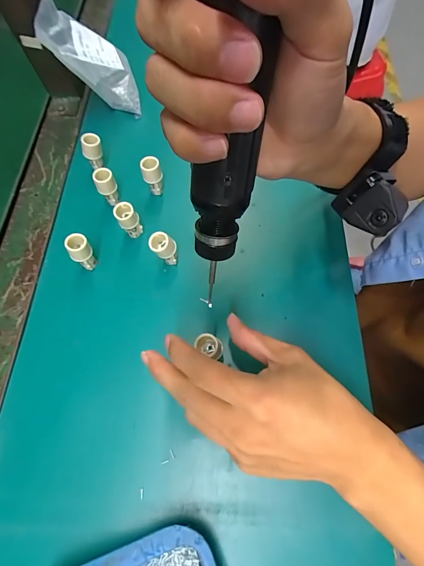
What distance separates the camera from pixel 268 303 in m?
0.31

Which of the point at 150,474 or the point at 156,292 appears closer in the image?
the point at 150,474

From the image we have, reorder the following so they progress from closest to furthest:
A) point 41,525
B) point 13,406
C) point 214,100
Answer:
point 214,100 → point 41,525 → point 13,406

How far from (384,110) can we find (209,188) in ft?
0.46

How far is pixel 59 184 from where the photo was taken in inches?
14.15

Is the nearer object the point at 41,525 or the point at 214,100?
the point at 214,100

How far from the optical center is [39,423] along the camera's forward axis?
0.854 feet

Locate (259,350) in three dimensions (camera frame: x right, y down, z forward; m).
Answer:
(0.032, 0.046, 0.217)

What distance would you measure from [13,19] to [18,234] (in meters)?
0.23

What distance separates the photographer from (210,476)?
0.24 m

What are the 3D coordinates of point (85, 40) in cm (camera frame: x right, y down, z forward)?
(-15.0, -28.7, 37.5)

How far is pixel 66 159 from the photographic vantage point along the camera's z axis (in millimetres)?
377

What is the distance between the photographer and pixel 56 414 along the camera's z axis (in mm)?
264

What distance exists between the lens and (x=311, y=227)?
0.34 metres

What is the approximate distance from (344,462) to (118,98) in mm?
437

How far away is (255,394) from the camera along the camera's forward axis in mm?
175

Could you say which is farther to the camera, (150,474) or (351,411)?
(150,474)

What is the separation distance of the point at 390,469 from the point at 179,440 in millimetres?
150

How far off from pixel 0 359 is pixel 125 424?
0.416 ft

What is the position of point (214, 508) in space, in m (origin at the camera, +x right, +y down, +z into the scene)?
(0.002, 0.167, 0.235)

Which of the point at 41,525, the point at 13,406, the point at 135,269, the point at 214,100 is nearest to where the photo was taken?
the point at 214,100

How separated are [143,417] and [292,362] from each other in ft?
0.46

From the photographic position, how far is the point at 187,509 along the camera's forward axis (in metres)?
0.24
